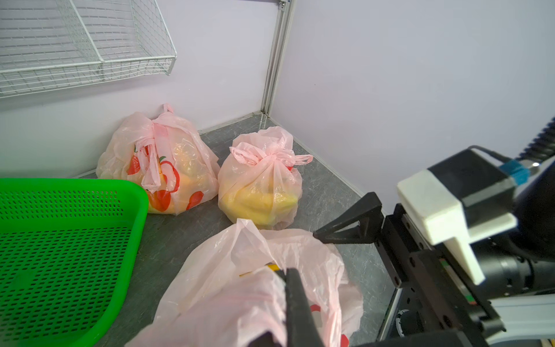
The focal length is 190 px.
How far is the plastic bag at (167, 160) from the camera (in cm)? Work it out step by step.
Real size ≈ 17.5 cm
Edges: (146, 191), (192, 124)
Size in pixels = √((192 − 146)² + (191 − 124)²) = 81 px
Distance from the camera = focal length × real size / size in pixels = 190 × 17.5 / 81 = 41.0 cm
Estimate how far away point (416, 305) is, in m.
0.155
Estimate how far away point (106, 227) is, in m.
0.415
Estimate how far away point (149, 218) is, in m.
0.450
